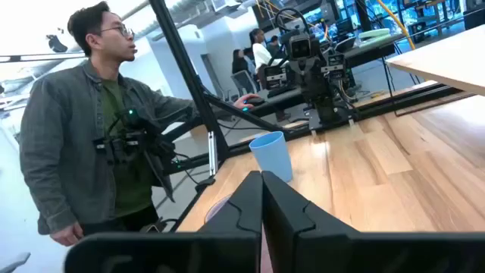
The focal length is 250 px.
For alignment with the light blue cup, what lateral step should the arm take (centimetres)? 4.5 centimetres to the right.
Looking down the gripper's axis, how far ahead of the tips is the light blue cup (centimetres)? About 36.9 centimetres.
